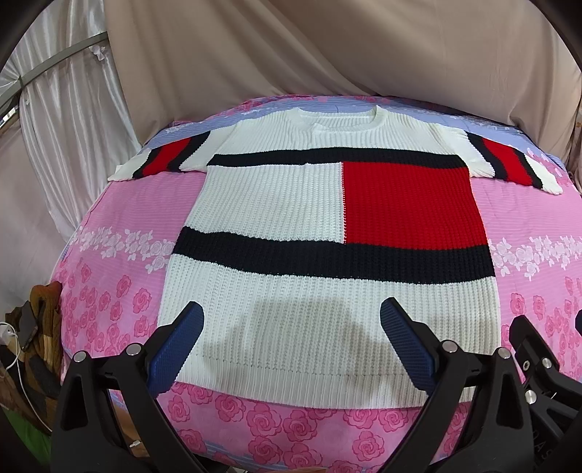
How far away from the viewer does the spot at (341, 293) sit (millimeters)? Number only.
221
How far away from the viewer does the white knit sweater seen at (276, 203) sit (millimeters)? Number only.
307
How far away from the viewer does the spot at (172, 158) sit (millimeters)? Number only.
445
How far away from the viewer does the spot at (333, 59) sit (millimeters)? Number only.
447
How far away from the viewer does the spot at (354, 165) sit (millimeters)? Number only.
335
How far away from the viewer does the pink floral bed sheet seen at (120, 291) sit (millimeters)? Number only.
254
